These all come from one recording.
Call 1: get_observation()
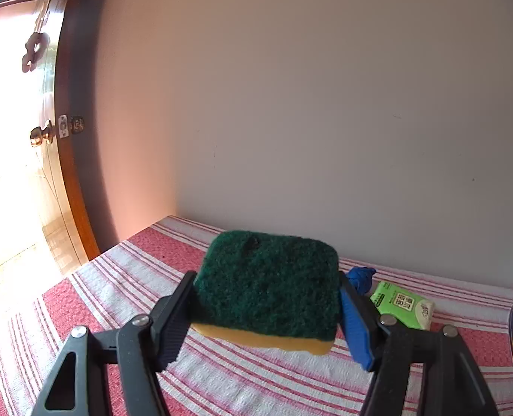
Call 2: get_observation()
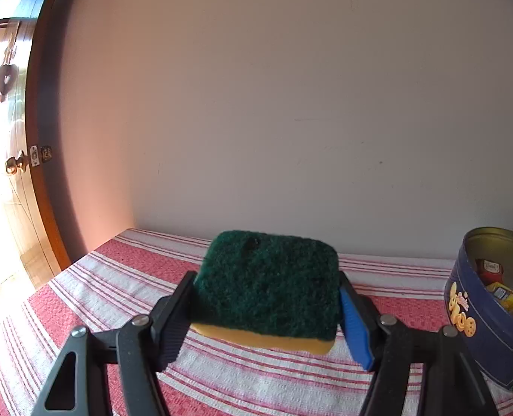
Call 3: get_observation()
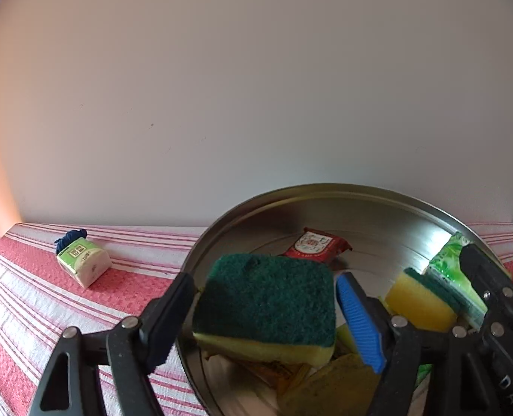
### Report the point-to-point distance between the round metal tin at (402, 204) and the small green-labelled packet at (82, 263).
About 35.2 cm.

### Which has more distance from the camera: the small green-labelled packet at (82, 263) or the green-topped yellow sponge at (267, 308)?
The small green-labelled packet.

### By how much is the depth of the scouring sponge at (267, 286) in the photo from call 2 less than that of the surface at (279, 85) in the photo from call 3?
11.5 cm.

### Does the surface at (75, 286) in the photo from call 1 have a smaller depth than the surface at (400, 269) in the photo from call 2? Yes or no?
Yes.

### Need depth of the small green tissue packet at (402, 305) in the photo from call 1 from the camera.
About 16.7 cm.

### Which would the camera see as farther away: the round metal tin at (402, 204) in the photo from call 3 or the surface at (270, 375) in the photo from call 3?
The round metal tin at (402, 204) in the photo from call 3.

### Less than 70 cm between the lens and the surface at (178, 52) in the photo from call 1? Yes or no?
Yes.

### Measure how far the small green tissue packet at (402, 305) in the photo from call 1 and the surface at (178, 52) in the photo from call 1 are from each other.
About 46.7 cm.

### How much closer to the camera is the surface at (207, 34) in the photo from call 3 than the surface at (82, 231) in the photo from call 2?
40.1 cm.

